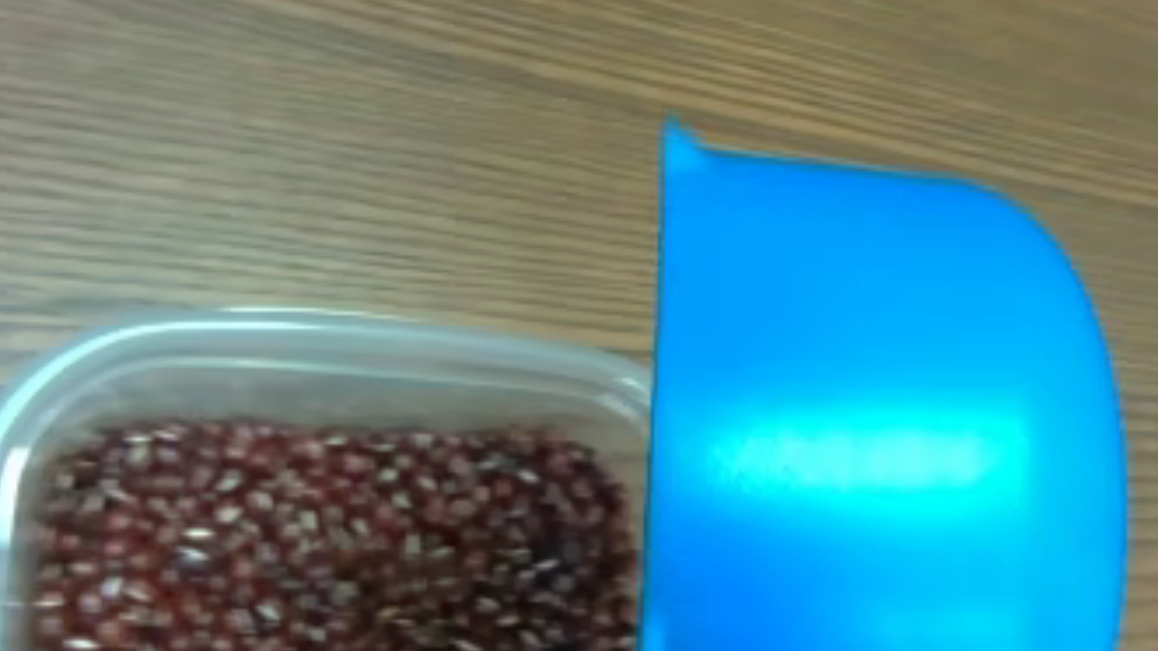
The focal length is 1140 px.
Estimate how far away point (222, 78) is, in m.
0.31
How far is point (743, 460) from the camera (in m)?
0.10
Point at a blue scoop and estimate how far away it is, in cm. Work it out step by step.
Position in the image: (883, 467)
Opposite edges: (648, 492), (1123, 516)
Apparent span = √((1123 - 648)² + (516 - 492)²) = 476 px
True span ≈ 4.3 cm
Depth = focal length · true span / apparent span = 1140 · 4.3 / 476 = 10.3 cm
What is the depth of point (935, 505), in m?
0.10
